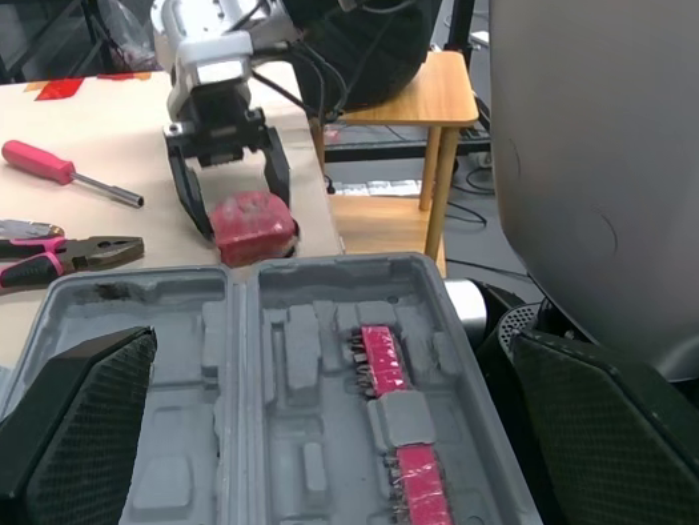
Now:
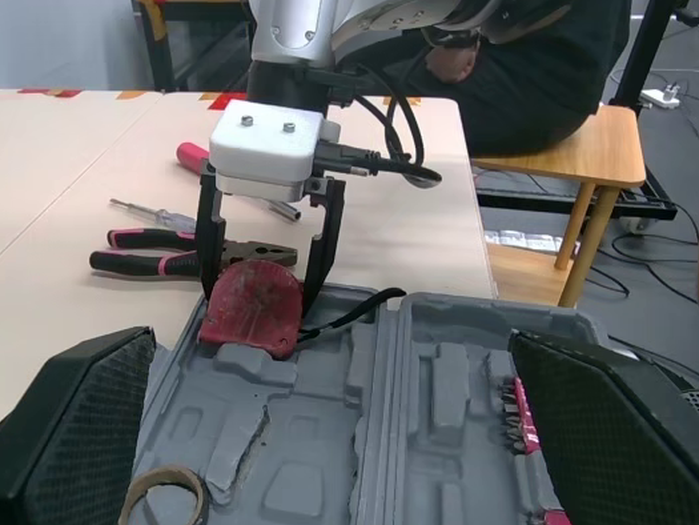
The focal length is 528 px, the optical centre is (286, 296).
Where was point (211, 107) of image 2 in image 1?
[38, 98]
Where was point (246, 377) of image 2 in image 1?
hidden
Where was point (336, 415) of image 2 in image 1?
[196, 399]
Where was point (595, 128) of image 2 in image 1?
[431, 74]
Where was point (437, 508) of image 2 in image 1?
[299, 469]
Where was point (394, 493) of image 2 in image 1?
[256, 465]
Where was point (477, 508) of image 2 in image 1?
[337, 459]
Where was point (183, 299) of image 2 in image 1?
[22, 311]
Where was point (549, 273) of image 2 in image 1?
[415, 216]
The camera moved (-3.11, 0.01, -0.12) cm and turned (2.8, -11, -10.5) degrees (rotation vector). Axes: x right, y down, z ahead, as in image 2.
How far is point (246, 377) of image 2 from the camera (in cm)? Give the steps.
In image 1: hidden, so can't triangulate
Depth ~ 29.3 cm
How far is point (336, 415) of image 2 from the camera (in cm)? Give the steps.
In image 1: (196, 399)
Lens distortion: small
Corrected for the turn = (196, 399) rotated by (-2.8, 11, 10.5) degrees = (278, 415)
Shift in x = 278 - 336 = -58 px
Pixels from centre = 278 - 286 = -8 px
Depth = (focal length * move right - pixels from centre * move ahead) / shift = (528 * (-3.11) - (-8) * (-0.12)) / (-58) = (-1642.08 - 0.96) / (-58) = -1643.04 / (-58) = 28.3 cm
